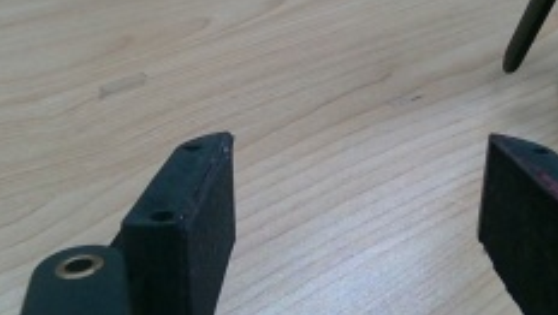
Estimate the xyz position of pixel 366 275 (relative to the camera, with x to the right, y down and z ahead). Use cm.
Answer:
(2.7, 3.6, 16.1)

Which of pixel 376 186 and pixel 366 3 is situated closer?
pixel 376 186

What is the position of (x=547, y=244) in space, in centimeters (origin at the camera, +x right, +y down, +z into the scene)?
(4.1, 1.3, 7.7)

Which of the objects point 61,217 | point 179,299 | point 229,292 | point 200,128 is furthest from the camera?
point 200,128

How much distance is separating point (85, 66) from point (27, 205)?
0.290 ft

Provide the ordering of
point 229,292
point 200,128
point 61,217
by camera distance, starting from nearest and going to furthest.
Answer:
1. point 229,292
2. point 61,217
3. point 200,128

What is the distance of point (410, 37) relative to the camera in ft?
0.898

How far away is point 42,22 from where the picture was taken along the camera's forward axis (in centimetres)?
27.7

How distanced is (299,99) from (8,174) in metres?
0.117

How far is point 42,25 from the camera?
0.900ft

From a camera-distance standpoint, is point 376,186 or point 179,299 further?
point 376,186

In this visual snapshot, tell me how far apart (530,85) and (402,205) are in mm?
109

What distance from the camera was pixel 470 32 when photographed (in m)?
0.280

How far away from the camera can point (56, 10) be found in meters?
0.287

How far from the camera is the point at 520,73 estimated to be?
0.250 meters

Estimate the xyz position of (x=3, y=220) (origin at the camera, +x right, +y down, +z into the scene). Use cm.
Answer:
(-9.0, 2.0, 17.7)

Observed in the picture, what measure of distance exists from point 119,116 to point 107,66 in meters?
0.041

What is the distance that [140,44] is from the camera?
26.3 centimetres

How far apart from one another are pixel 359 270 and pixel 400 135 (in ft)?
0.234

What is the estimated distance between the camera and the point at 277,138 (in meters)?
0.210

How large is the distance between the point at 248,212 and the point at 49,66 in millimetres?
131

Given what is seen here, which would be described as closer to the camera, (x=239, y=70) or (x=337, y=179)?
(x=337, y=179)

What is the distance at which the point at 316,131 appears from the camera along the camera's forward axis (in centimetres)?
21.4
